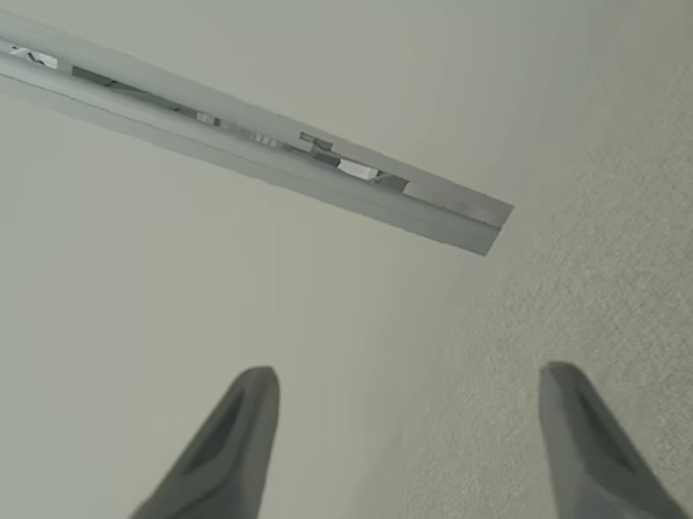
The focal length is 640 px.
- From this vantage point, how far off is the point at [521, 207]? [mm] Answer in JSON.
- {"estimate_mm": 404}
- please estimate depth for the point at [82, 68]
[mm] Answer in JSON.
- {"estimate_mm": 697}
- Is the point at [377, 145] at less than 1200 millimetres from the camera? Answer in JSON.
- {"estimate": true}
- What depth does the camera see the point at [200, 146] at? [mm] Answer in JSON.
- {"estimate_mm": 720}
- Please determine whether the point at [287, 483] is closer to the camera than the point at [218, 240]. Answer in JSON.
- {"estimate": false}
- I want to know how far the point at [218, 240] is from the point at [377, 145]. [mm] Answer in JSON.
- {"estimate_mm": 220}
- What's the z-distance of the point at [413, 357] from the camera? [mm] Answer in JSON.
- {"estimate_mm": 852}
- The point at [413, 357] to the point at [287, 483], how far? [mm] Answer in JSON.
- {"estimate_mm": 320}
